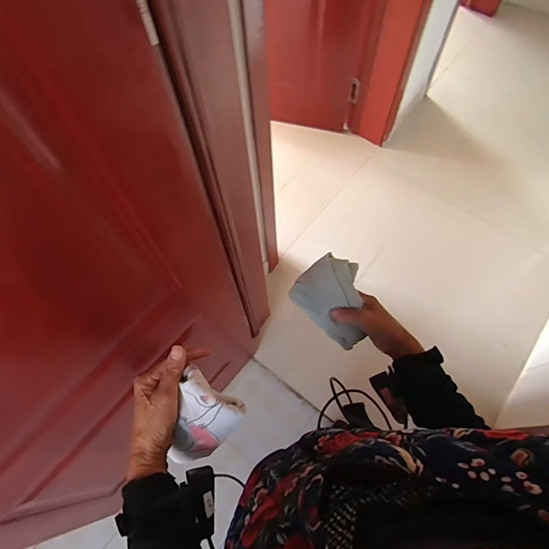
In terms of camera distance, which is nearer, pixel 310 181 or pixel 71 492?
pixel 71 492

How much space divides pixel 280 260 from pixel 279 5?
1.03 metres

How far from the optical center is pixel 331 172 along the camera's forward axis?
1780 millimetres

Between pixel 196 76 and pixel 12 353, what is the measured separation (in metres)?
0.47

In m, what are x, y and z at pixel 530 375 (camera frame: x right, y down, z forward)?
(0.771, 0.304, 1.136)

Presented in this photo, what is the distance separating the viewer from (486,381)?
1.42 metres

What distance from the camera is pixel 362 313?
56.5cm

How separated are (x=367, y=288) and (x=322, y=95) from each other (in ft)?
2.99

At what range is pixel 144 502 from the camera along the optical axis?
39.0cm

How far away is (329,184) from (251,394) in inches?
40.60

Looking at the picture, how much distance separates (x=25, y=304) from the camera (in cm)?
57.1

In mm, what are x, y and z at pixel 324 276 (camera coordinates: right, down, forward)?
(78, 2, 589)

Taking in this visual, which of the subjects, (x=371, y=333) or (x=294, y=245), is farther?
(x=294, y=245)

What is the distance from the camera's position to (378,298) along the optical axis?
153.7 cm

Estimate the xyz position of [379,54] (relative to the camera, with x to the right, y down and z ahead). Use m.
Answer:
(0.398, -0.837, 1.435)

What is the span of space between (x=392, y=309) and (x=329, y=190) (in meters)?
0.65

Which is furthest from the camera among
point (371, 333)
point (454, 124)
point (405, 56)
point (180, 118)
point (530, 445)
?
point (454, 124)

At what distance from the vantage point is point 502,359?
55.58 inches

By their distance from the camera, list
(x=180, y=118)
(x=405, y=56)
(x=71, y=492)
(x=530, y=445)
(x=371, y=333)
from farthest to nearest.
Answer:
(x=405, y=56), (x=71, y=492), (x=371, y=333), (x=180, y=118), (x=530, y=445)

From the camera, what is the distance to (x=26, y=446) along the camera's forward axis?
578 millimetres

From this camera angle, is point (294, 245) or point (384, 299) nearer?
point (384, 299)

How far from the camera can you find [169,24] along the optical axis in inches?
15.69

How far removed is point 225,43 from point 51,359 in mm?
538
